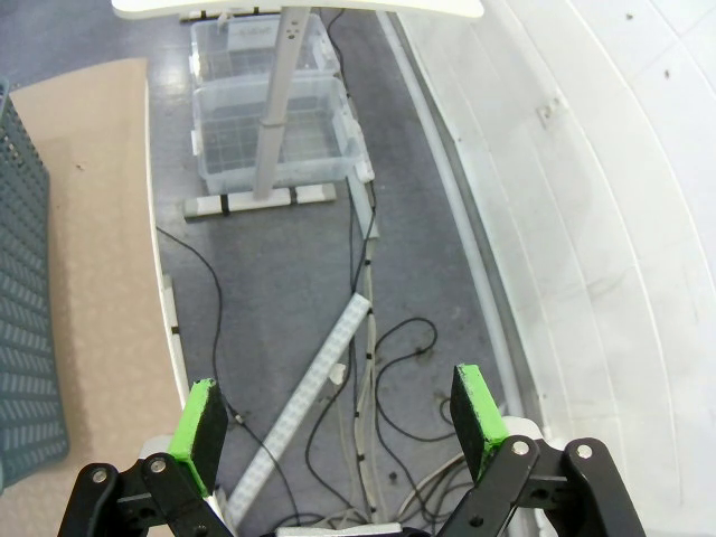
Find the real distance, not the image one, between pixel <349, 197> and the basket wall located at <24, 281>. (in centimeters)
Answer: 120.3 centimeters
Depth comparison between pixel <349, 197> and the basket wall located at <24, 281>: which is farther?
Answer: pixel <349, 197>
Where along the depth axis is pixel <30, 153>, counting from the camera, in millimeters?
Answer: 255 millimeters
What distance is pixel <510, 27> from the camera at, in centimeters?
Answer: 105.8 centimeters
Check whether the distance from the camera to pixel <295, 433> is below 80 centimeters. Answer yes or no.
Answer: no
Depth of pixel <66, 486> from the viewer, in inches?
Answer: 9.6 inches
